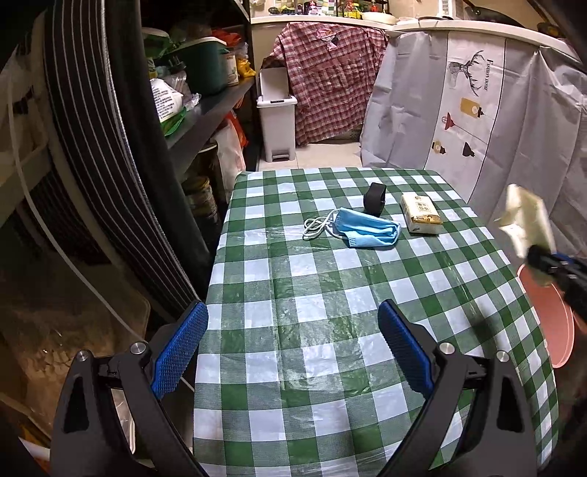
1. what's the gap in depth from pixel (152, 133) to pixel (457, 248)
12.6 centimeters.
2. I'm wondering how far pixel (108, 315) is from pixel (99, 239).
10.6 centimeters.
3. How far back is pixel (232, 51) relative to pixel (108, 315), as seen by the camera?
33.0 centimeters.
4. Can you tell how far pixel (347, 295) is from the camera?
24.4 centimeters.
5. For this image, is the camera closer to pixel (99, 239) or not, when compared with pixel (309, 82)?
Yep.
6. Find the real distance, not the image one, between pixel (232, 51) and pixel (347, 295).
80.7 centimeters.
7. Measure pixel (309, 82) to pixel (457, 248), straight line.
114.1 centimeters.
